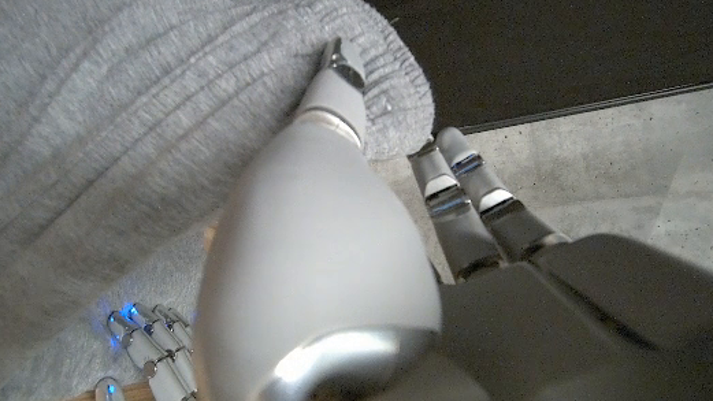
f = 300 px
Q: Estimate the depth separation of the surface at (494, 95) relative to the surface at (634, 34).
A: About 0.129 m
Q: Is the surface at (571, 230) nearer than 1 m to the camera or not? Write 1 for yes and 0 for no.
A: 1
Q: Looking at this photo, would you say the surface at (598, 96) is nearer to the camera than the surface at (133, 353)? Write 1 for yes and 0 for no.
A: 0
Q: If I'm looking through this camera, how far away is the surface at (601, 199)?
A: About 0.736 m
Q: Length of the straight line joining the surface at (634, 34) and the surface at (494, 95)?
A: About 0.207 m
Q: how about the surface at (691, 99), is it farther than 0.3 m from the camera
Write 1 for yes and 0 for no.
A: 1
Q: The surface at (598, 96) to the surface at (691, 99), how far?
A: About 0.276 m
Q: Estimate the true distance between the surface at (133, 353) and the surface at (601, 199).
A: About 0.910 m
